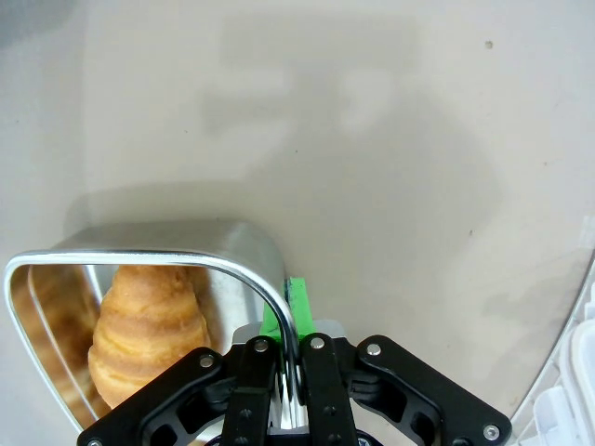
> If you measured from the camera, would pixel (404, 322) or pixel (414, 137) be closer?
Pixel (414, 137).
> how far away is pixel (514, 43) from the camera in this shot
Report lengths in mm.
Around 116 mm.
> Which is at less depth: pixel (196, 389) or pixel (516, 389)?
Pixel (196, 389).
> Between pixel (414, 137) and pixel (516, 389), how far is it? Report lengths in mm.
Around 179 mm.
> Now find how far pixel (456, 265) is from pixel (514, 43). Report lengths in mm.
Around 110 mm.
